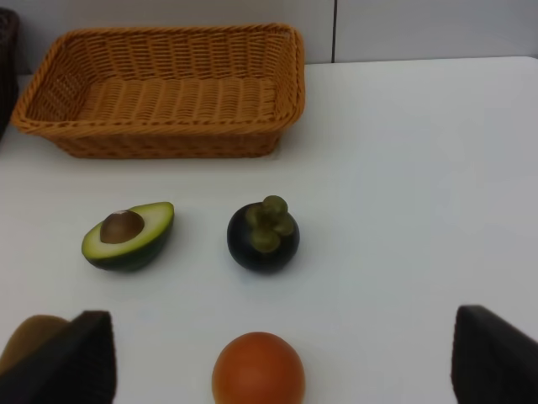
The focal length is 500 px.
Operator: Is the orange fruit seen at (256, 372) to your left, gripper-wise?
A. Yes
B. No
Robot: A
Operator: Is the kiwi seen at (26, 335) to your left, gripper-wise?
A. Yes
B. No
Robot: A
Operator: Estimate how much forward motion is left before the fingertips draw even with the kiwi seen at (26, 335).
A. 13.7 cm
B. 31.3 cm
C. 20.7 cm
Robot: C
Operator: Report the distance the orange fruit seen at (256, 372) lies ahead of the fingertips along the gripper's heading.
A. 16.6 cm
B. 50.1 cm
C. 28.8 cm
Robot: A
